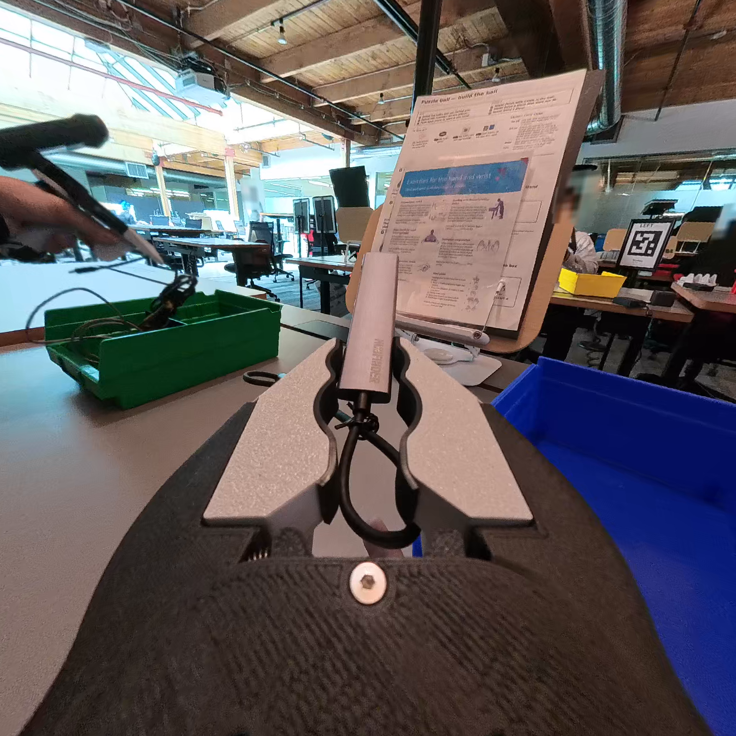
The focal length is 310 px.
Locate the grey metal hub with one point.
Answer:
(370, 318)

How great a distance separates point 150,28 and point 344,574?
21.775ft

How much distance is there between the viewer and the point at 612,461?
0.36 meters

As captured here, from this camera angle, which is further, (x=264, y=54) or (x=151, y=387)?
(x=264, y=54)

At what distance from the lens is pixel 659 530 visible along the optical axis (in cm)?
27.9

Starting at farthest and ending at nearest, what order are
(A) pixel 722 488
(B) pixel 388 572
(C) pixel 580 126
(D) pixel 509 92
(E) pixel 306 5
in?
1. (E) pixel 306 5
2. (D) pixel 509 92
3. (C) pixel 580 126
4. (A) pixel 722 488
5. (B) pixel 388 572

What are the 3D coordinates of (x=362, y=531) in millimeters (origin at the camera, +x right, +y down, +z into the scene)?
(-2, 52, 98)

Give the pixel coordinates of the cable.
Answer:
(171,294)

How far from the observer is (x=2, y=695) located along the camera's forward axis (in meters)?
0.16

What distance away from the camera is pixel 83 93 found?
4.39m

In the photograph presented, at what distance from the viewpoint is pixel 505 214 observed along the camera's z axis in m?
0.48

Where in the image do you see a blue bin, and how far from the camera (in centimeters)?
[637,458], 34.4 centimeters

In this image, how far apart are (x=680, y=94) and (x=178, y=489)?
7.93 m

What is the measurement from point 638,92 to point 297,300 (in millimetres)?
6254

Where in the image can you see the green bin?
[167,350]

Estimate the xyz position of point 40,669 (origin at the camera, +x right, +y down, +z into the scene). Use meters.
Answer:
(-0.185, 0.170, 0.174)

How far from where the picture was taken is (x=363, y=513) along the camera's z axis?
0.28 m

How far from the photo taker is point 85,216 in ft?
1.29

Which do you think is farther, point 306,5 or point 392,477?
point 306,5

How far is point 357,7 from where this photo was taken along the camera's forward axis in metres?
3.81

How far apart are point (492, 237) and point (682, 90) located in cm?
737.3
